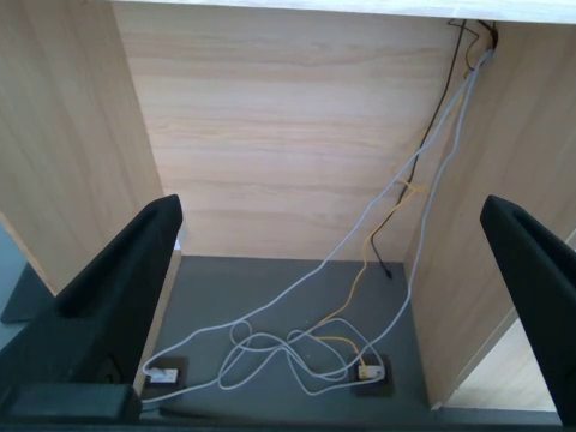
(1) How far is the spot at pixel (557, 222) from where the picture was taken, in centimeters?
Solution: Its depth is about 56.3 centimeters.
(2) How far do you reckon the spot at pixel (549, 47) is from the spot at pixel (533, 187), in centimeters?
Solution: I'd say 21.3 centimeters.
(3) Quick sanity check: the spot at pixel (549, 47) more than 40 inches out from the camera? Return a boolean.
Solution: False
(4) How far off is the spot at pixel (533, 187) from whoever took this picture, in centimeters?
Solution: The camera is 62.2 centimeters from the spot at pixel (533, 187).
